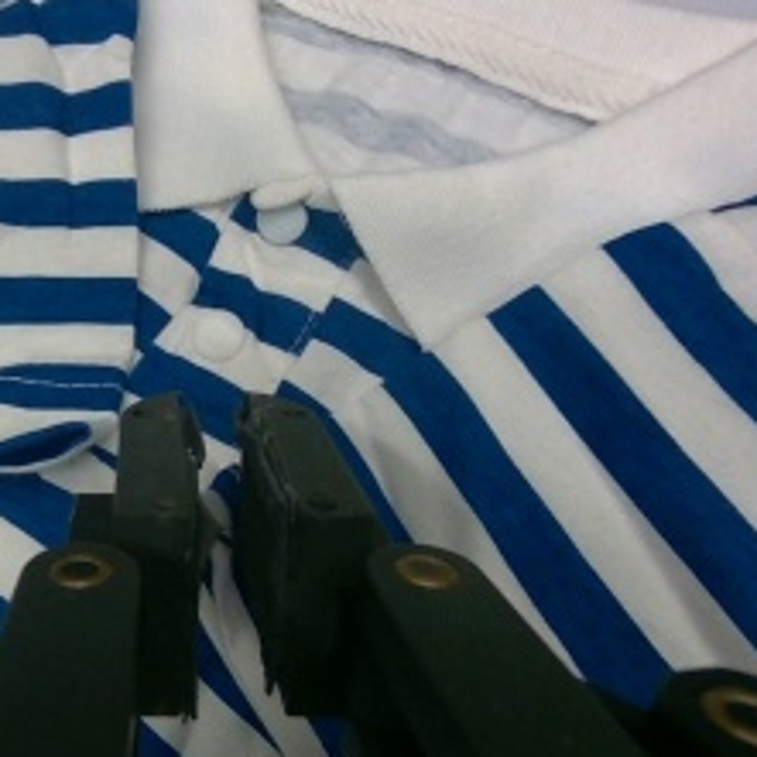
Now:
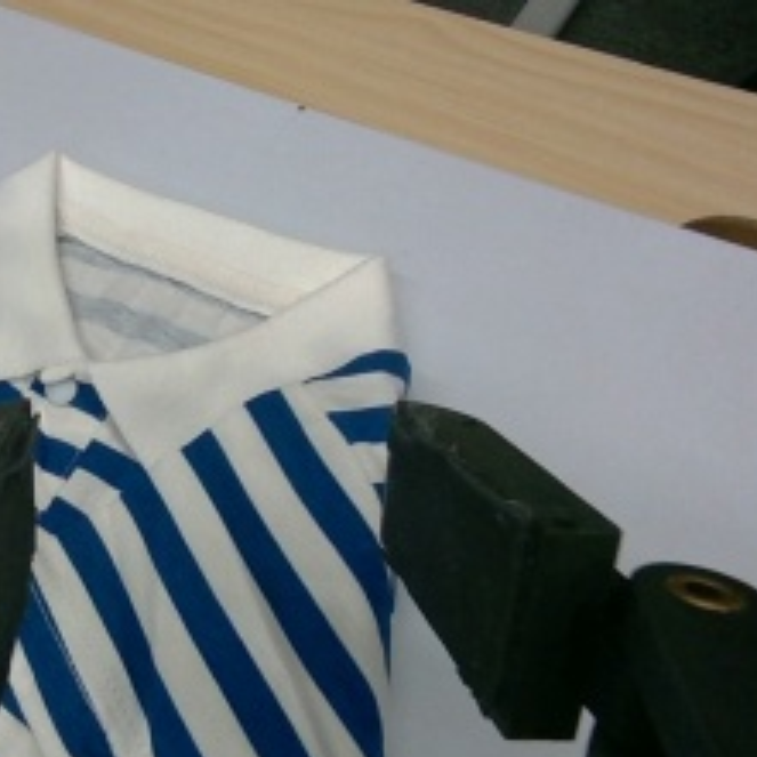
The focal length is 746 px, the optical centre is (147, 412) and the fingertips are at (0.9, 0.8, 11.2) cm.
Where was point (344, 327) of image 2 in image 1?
[746, 132]
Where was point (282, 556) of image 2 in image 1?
[716, 495]
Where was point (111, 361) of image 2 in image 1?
[363, 178]
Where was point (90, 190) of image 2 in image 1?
out of view
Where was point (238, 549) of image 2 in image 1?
[612, 477]
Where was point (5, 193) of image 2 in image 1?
out of view
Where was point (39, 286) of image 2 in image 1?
[238, 70]
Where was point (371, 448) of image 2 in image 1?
out of view
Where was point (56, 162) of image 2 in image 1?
out of view
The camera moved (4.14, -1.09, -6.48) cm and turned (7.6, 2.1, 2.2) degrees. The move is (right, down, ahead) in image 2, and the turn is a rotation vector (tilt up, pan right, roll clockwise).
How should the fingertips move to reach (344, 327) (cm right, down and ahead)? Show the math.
In image 1: (746, 132)
Lens distortion: small
Corrected for the turn = (746, 132) rotated by (-7.6, -2.1, -2.2) degrees = (671, 226)
Shift in x = 671 − 344 = 327 px
Pixels from centre = 671 − 147 = 524 px
Depth = (focal length × move right − pixels from centre × move ahead) / shift = (746 × 4.14 − 524 × (-6.48)) / 327 = (3088.44 − (-3395.52)) / 327 = 6483.96 / 327 = 19.8 cm
Right of the camera = (x − centre x) × depth / focal length = (344 − 147) × 19.8 / 746 = 5.2 cm
Down from the camera = (y − centre y) × depth / focal length = (327 − 412) × 19.8 / 746 = -2.3 cm
From the fingertips = (right, down, depth) − fingertips = (5.2, -2.3, 19.8) − (0.9, 0.8, 11.2) = (4.3, -3.1, 8.6) cm
Would closing now pinch that exact spot? no
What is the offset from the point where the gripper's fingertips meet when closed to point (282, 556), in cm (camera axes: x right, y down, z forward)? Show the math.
In image 1: (716, 495)
Lens distortion: small
Corrected for the turn = (716, 495) rotated by (-7.6, -2.1, -2.2) degrees = (690, 572)
Shift in x = 690 − 282 = 408 px
Pixels from centre = 690 − 147 = 543 px
Depth = (focal length × move right − pixels from centre × move ahead) / shift = (746 × 4.14 − 543 × (-6.48)) / 408 = (3088.44 − (-3518.64)) / 408 = 6607.08 / 408 = 16.2 cm
Right of the camera = (x − centre x) × depth / focal length = (282 − 147) × 16.2 / 746 = 2.9 cm
Down from the camera = (y − centre y) × depth / focal length = (556 − 412) × 16.2 / 746 = 3.1 cm
From the fingertips = (right, down, depth) − fingertips = (2.9, 3.1, 16.2) − (0.9, 0.8, 11.2) = (2.0, 2.3, 5.0) cm
Would closing now pinch that exact spot? no
